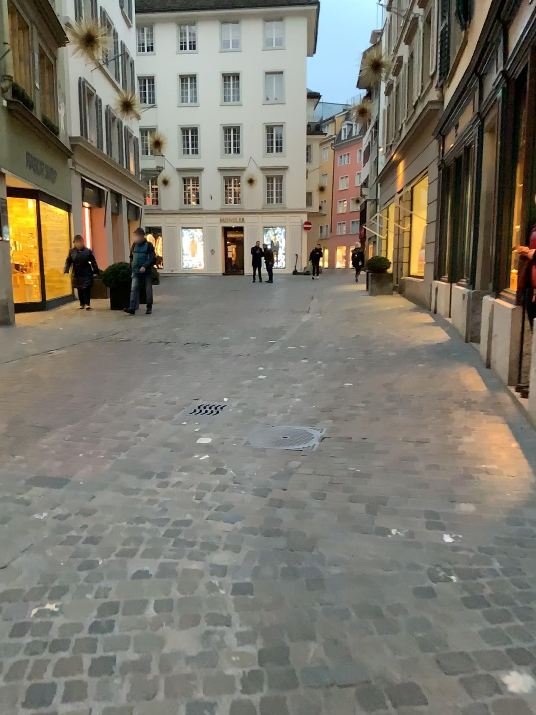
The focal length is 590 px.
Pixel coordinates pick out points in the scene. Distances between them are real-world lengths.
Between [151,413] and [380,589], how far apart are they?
2.71 m

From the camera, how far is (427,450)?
143 inches

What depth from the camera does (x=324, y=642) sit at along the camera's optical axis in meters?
1.91

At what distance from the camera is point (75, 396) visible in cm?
497

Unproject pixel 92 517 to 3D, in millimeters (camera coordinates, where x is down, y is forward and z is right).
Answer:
(762, 2841, -839)

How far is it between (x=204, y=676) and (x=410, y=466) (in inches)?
75.4

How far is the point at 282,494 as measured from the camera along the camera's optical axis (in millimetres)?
3048

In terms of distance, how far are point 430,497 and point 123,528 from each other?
149 cm

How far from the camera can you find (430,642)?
1884mm

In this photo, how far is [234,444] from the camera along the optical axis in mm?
3837

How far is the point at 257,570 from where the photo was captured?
7.68ft

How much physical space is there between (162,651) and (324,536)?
0.93m

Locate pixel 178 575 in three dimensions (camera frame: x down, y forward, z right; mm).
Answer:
(846, 2311, -345)

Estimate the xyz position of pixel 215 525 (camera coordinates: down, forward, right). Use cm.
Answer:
(77, 273, -24)

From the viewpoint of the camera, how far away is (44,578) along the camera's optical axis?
233cm

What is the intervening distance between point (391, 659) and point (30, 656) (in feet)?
3.70

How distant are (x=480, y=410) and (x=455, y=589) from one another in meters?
2.50

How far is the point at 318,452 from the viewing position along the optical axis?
12.0ft
